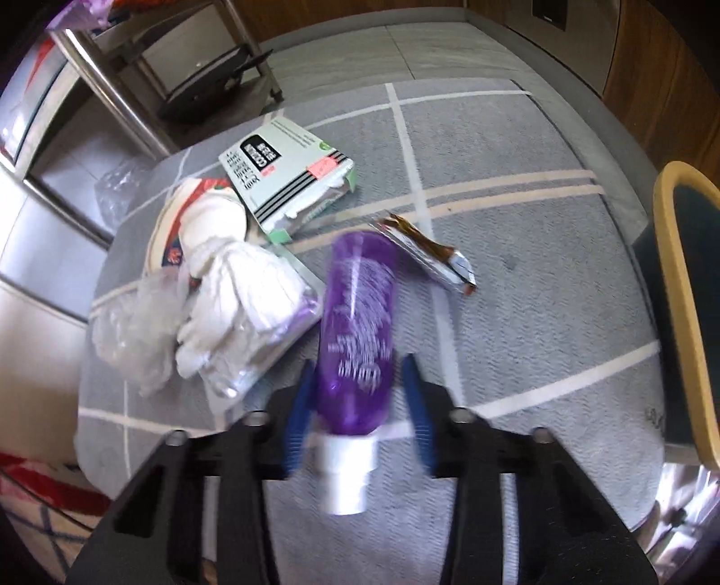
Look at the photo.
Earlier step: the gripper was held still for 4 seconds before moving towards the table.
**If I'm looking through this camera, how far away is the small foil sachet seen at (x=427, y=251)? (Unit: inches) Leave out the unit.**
4.9

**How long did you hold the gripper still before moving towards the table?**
4 seconds

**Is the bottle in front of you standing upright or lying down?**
The bottle is lying on its side.

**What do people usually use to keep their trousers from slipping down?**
A belt

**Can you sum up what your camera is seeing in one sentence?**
A gripper is positioned around a purple bottle with a white cap on a grey checked cloth, with a box, a white glove, plastic bags and a shiny wrapper nearby.

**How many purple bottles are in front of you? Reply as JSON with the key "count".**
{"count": 1}

